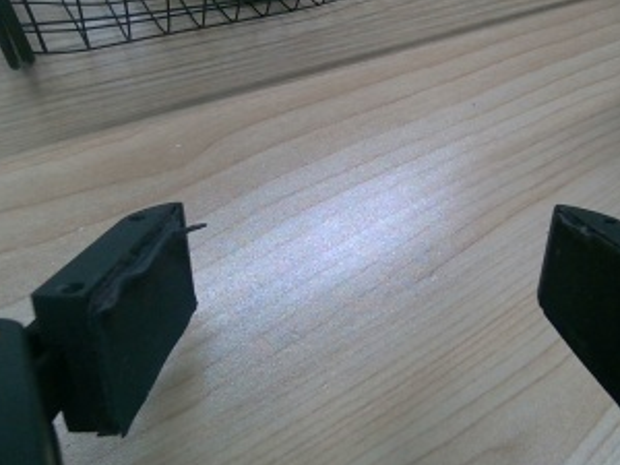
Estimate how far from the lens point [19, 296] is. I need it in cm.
12.2 centimetres
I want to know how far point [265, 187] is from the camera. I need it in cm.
15.0 centimetres
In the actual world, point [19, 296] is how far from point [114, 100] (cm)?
7.0 centimetres
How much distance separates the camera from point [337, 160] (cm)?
16.0 centimetres
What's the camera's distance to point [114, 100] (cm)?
15.5 centimetres
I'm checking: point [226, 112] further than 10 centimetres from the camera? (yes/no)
yes
